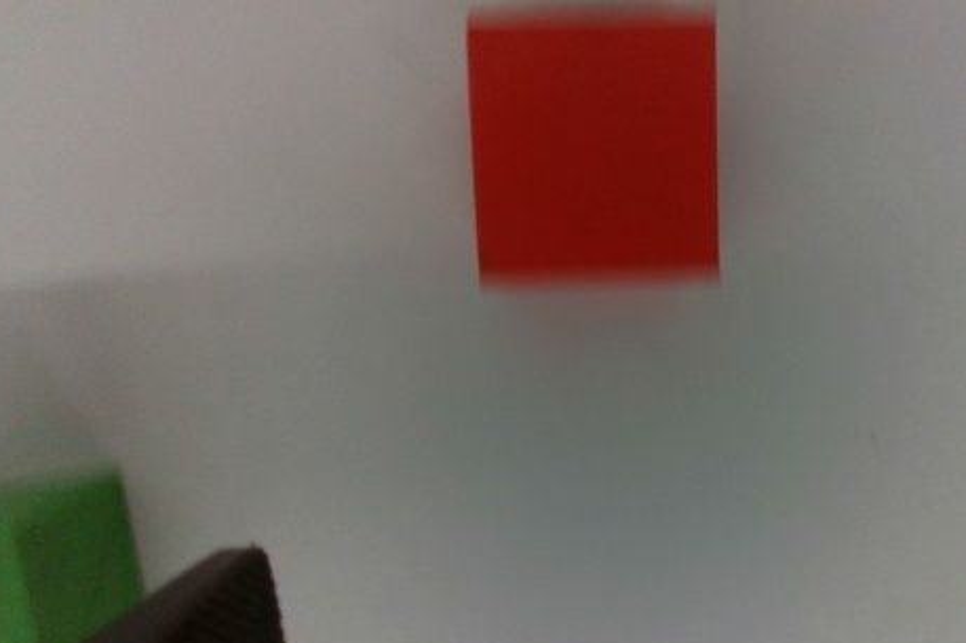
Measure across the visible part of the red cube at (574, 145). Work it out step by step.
Actual size ≈ 4.7 cm
Edge pixels: (474, 147), (716, 144)
Size in pixels = √((716 − 474)² + (147 − 144)²) = 242 px
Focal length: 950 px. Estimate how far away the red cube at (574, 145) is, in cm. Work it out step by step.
Distance = focal length × actual size / size in pixels = 950 × 4.7 / 242 = 18.5 cm
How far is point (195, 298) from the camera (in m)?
0.241
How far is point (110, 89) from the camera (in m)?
0.236
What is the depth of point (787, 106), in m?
0.239
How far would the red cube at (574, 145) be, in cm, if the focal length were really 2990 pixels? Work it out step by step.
Distance = focal length × actual size / size in pixels = 2990 × 4.7 / 242 = 58.1 cm
